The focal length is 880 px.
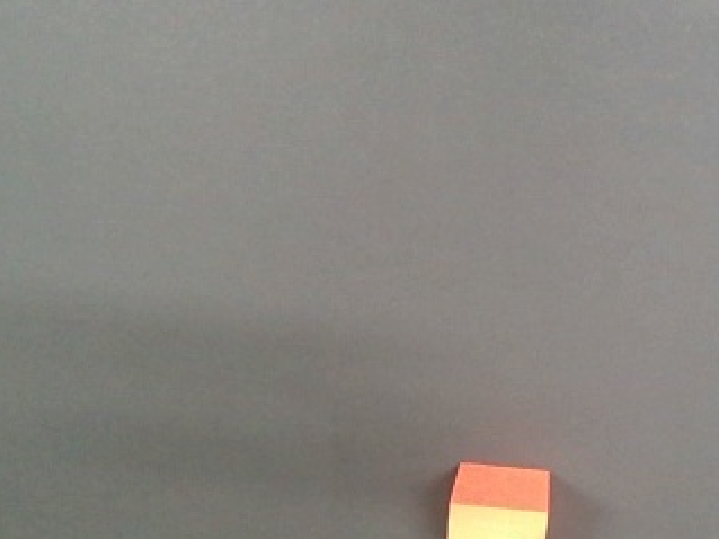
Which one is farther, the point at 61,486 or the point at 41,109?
the point at 61,486

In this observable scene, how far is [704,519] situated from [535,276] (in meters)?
0.199

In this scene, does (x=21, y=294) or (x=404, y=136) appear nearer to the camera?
(x=404, y=136)

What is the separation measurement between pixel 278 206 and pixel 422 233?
0.093 meters

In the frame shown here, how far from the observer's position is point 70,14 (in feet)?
1.879

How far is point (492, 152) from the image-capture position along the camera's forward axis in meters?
0.530

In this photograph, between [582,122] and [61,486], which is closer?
[582,122]

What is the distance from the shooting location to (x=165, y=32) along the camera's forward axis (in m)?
0.561

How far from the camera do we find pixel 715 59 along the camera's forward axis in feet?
1.617

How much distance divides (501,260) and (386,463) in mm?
158

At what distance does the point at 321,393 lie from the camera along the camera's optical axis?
583mm

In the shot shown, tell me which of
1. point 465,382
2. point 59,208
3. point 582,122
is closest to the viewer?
point 582,122

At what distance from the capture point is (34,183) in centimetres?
59.8

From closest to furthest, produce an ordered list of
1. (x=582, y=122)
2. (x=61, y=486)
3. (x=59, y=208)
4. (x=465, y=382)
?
(x=582, y=122)
(x=465, y=382)
(x=59, y=208)
(x=61, y=486)

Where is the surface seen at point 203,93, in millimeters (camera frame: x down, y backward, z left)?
(-107, -563, 94)

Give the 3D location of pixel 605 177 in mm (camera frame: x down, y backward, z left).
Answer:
(-56, -518, -148)

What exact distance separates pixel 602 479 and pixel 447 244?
18.5cm

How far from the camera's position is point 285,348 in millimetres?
583

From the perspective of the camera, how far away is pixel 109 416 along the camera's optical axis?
619 millimetres

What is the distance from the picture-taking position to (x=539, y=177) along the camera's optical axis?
52.7 centimetres

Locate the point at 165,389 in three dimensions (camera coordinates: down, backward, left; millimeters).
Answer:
(81, -606, 129)

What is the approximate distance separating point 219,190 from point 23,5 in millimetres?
162

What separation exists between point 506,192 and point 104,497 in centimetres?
35.3
